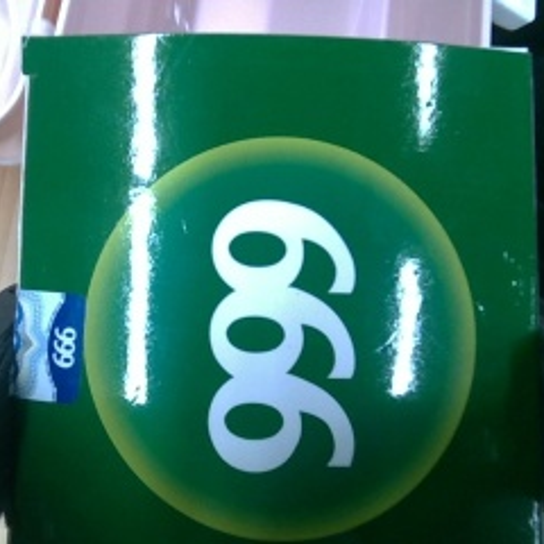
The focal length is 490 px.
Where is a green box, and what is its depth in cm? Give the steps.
Location: (275, 391)
Opposite edges: (21, 290), (536, 290)
Size in the image = 536 - 21 = 515 px
Physical size ~ 7.5 cm
Depth = focal length * physical size / size in the image = 490 * 7.5 / 515 = 7.1 cm
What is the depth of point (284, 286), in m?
0.071
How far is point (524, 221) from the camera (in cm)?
7.2
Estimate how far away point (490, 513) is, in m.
0.070
